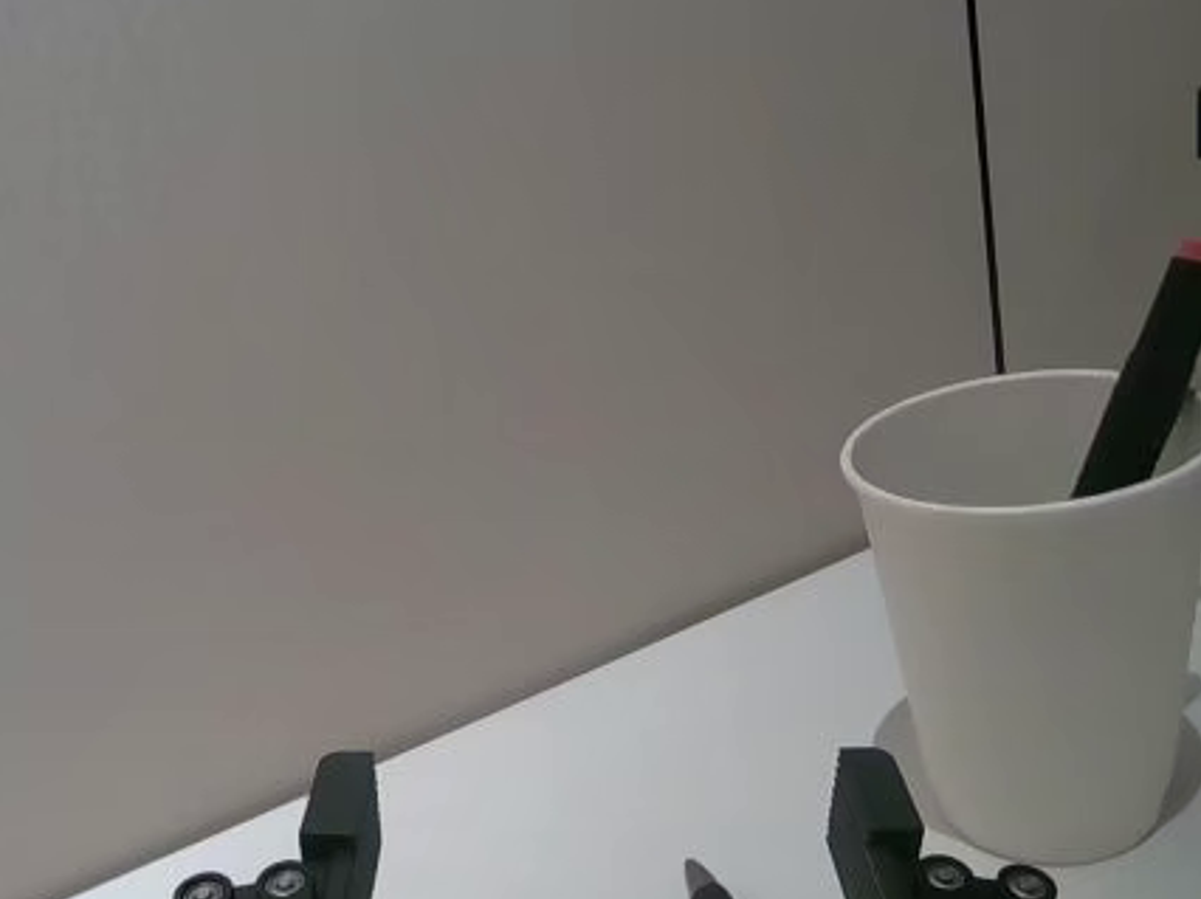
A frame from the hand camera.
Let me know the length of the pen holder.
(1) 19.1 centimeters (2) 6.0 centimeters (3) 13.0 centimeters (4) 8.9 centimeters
3
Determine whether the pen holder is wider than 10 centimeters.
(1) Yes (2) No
2
